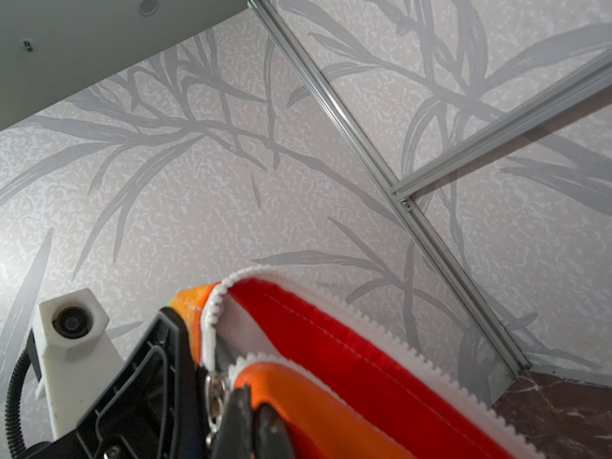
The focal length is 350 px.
Question: From this vantage point, how far off is the spot at 431,36?
Answer: 55.1 centimeters

Question: Relative to the metal slider at 215,393, how far back does the spot at 224,29 sit?
Answer: 66.2 centimeters

Question: Looking at this photo, what's the depth of the spot at 139,112?
Answer: 68.7 centimeters

Question: How far into the scene is the spot at 219,156, counting from the camera?
Answer: 72.0 centimeters

Question: depth from camera for the spot at 570,97
Answer: 42.6 centimeters

Question: Tell me how far into the scene the spot at 330,15 sits, measured from the camera.
Answer: 67.7 centimeters

